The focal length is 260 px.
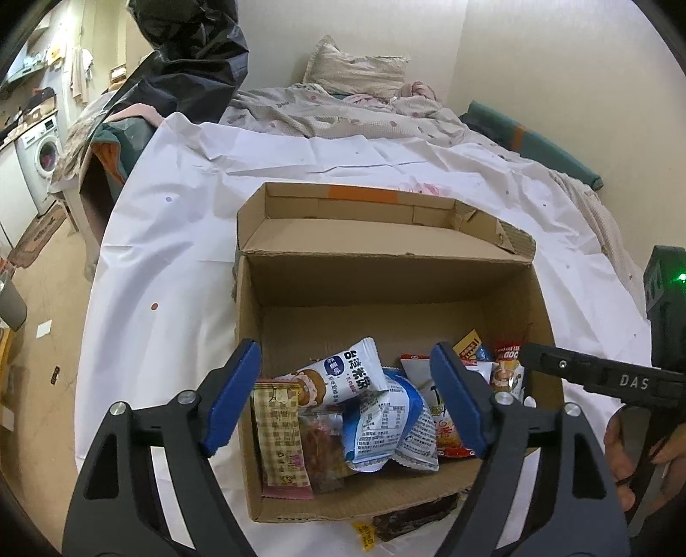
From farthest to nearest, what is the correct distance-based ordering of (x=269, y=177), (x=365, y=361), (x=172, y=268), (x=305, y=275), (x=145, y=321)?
(x=269, y=177) > (x=172, y=268) > (x=145, y=321) > (x=305, y=275) > (x=365, y=361)

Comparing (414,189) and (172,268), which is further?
(414,189)

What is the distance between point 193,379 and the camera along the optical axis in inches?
9.00

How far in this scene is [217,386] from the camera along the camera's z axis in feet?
0.257

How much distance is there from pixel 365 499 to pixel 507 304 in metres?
0.251

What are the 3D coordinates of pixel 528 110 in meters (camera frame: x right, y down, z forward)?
(0.981, -0.879, 0.948)

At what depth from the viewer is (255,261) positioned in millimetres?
183

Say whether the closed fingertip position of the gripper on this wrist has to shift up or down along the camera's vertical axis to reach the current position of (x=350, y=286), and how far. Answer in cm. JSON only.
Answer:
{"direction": "up", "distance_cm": 2.4}

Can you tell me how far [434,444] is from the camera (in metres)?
0.171

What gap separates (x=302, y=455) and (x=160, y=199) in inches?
15.26

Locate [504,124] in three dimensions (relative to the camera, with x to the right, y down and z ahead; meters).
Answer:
(0.825, -0.775, 1.016)

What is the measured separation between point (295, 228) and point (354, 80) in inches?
53.56

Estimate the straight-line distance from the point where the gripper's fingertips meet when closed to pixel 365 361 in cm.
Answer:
5.4

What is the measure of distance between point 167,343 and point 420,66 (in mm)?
1846

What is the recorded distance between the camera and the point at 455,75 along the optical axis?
1298 millimetres

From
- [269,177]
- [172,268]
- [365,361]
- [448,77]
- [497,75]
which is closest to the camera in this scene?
[365,361]

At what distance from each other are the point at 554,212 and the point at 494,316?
1.805ft

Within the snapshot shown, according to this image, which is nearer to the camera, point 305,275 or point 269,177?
point 305,275

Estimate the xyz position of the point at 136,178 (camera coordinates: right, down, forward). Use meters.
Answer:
(-0.324, -0.149, 0.296)

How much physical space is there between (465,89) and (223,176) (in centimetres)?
168.4

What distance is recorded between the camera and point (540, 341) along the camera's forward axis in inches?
8.33

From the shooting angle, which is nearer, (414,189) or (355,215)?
(355,215)

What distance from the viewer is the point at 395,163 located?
26.00 inches

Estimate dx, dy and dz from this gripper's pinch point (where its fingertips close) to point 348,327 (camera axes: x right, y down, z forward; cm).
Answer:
(0.4, 2.0, 13.8)

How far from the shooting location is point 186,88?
41.3 centimetres

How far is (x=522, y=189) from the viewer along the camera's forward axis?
2.025 feet

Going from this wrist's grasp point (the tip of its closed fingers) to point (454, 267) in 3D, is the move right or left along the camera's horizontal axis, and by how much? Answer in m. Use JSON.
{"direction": "right", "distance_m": 0.099}
